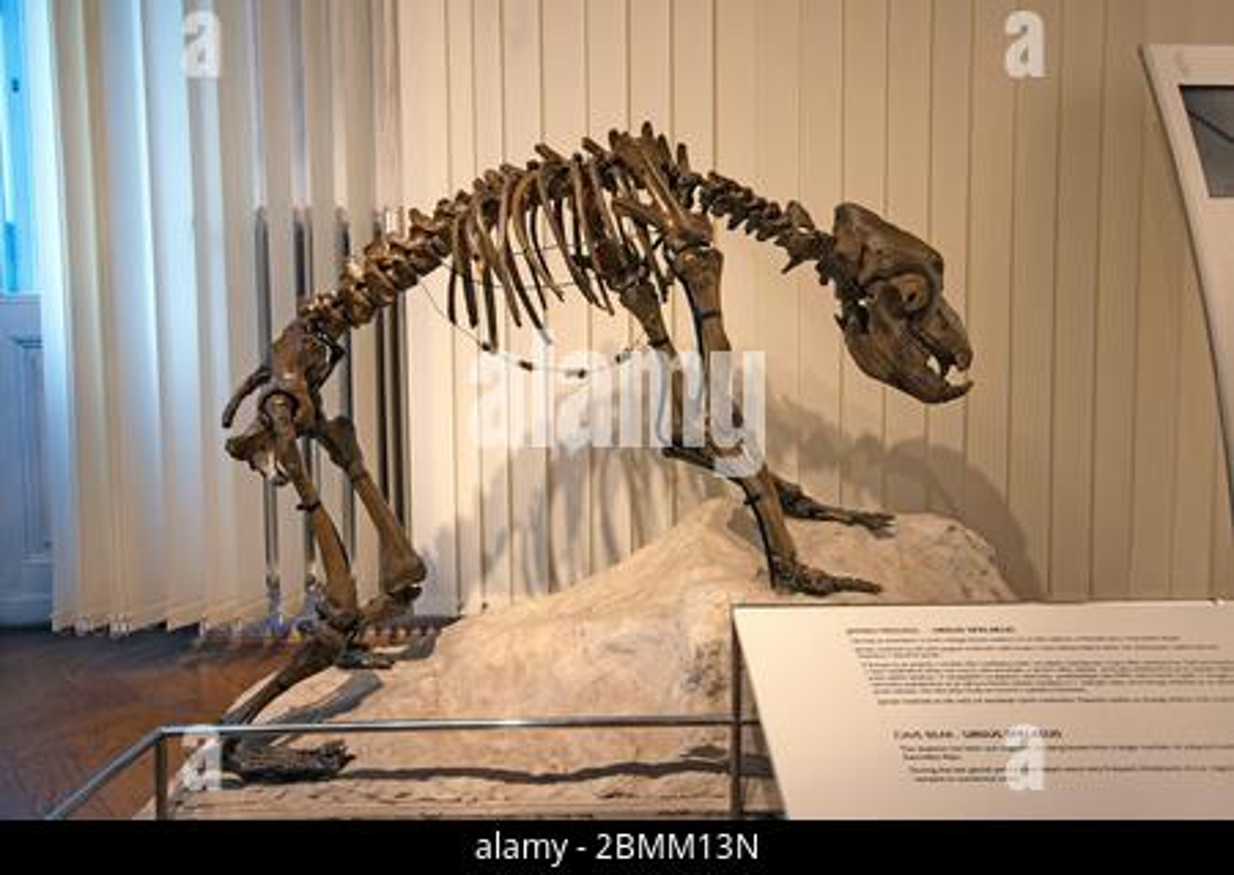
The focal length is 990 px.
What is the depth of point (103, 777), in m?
1.172
